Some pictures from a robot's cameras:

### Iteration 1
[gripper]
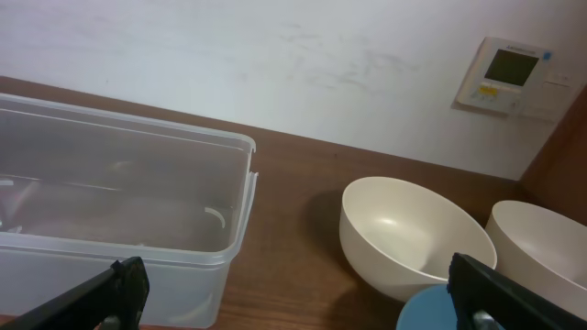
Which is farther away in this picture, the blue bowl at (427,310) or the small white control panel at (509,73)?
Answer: The small white control panel

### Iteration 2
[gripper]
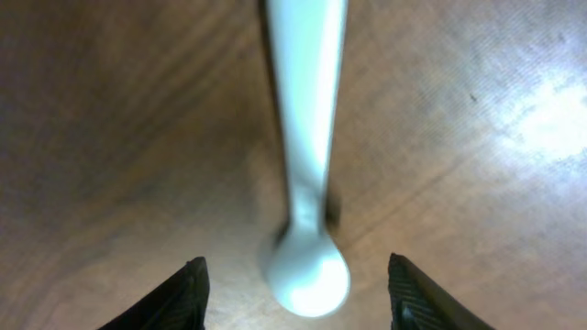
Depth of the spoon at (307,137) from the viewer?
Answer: ~10.1 cm
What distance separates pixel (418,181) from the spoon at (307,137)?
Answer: ~4.4 cm

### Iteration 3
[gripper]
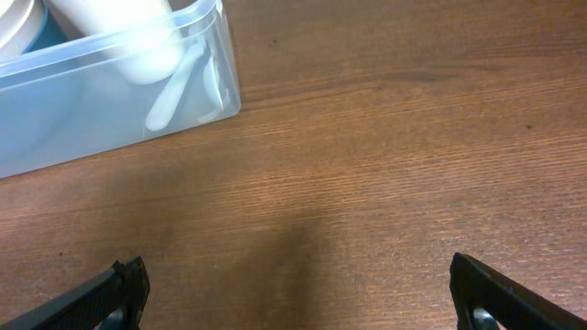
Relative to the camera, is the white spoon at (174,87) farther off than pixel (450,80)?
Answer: No
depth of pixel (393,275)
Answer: ~17.2 cm
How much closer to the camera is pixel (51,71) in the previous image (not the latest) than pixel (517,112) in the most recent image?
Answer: 11.4 cm
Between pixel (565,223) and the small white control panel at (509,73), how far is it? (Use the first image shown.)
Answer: ~30.5 cm
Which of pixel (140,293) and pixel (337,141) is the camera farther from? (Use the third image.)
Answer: Pixel (337,141)
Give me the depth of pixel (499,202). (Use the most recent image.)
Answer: ~18.4 cm
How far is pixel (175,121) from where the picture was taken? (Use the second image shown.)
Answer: ~10.5 cm
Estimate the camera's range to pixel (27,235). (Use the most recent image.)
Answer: ~21.9 cm
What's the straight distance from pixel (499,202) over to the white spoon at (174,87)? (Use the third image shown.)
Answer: ~22.3 cm
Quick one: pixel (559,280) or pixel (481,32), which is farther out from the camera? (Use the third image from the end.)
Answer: Pixel (481,32)
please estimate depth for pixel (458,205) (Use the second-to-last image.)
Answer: ~11.0 cm
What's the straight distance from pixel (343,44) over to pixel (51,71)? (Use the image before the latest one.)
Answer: ~9.9 cm
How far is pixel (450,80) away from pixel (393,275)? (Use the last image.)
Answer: ~16.3 cm
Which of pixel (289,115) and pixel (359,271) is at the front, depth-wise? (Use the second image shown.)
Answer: Pixel (289,115)
